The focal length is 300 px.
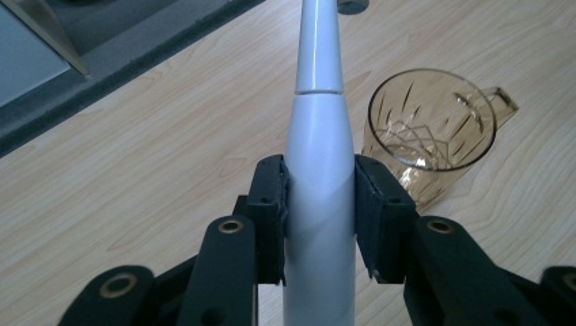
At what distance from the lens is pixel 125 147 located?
0.326 m

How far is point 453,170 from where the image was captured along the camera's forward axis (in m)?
0.167

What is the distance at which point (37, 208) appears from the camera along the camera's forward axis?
30.5cm

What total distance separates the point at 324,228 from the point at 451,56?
32.2 cm

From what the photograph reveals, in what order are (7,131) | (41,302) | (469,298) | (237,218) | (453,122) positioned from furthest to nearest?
1. (7,131)
2. (41,302)
3. (453,122)
4. (237,218)
5. (469,298)

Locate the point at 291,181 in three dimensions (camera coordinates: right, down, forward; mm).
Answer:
(1, 6, 94)

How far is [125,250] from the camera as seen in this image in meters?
0.275

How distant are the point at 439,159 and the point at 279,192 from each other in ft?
0.686

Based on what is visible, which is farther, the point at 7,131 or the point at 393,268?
the point at 7,131

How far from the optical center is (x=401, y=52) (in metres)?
0.337

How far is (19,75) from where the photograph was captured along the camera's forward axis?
1.093 m

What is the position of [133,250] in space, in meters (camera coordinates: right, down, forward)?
(-0.144, 0.082, 0.274)

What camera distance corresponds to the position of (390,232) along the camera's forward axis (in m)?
0.076

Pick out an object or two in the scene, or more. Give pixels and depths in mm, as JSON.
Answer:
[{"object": "white electric toothbrush", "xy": [319, 184], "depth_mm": 91}]

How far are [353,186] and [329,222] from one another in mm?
15

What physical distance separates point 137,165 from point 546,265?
0.382 meters

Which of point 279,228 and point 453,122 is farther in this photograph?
point 453,122

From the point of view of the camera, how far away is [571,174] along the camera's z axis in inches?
10.13
